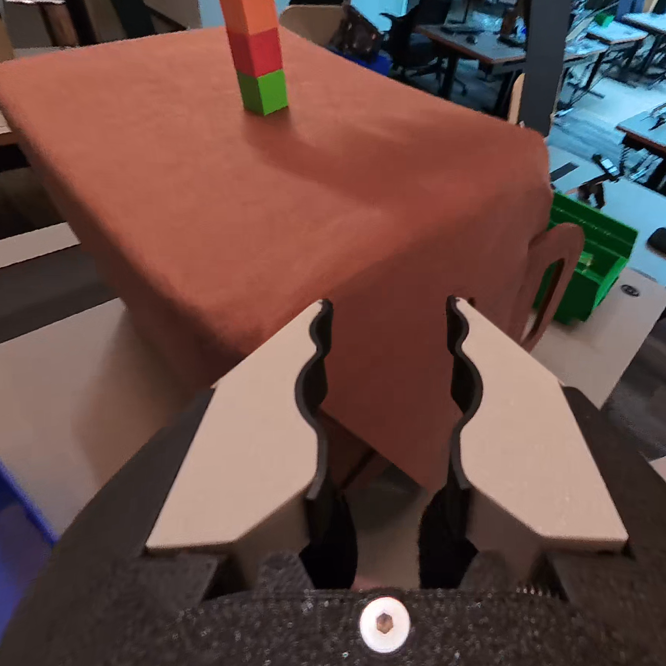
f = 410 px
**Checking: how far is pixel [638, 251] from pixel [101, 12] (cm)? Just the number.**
550.3

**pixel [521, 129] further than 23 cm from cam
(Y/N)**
Y.

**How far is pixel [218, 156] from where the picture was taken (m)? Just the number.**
0.283

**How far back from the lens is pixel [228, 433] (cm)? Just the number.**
8.4

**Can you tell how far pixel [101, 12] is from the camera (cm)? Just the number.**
456.5

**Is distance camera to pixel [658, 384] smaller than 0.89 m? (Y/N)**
N.

